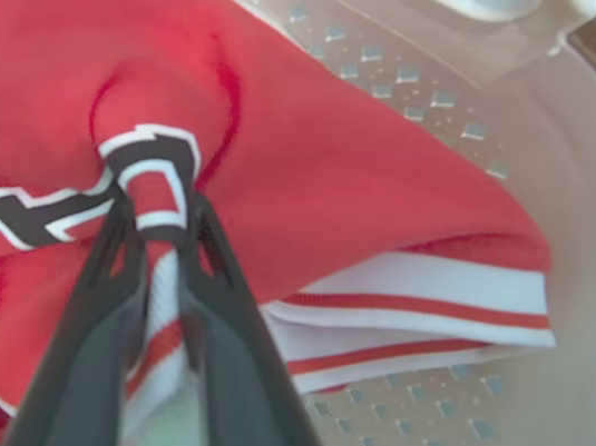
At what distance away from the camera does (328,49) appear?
0.593 ft

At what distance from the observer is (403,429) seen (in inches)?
8.44

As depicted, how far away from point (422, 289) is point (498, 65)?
64mm

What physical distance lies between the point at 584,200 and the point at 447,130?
0.043m

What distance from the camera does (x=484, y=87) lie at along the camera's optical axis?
0.561 feet

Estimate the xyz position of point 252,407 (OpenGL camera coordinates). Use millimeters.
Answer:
(-5, -21, -66)

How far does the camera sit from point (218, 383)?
6.9cm

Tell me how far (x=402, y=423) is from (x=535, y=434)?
2.09 inches

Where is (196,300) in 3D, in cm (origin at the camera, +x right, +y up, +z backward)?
(-1.4, -1.1, -7.7)

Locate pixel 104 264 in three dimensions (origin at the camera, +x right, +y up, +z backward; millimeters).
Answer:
(-29, -7, -81)

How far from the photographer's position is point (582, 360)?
0.551 ft

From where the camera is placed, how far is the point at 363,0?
0.158 meters

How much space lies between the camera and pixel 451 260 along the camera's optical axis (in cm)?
15.2

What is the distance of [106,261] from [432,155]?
0.288ft

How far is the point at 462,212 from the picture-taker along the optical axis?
0.472 ft

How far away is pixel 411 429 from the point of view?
21.1cm
